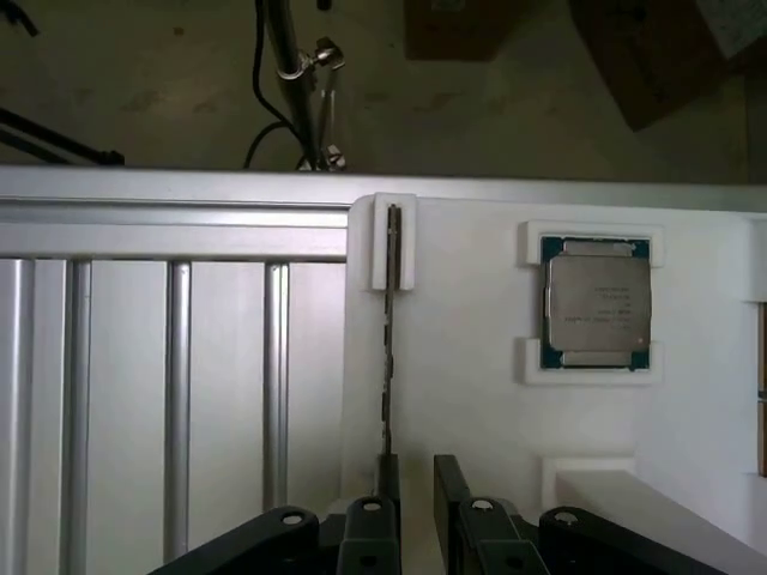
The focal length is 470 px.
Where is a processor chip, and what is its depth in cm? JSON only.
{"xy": [597, 296], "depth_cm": 18.4}
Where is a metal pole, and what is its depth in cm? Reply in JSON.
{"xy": [281, 29], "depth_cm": 31.3}
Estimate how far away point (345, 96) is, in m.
1.059
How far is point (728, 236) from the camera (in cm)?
20.2
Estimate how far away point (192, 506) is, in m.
0.191
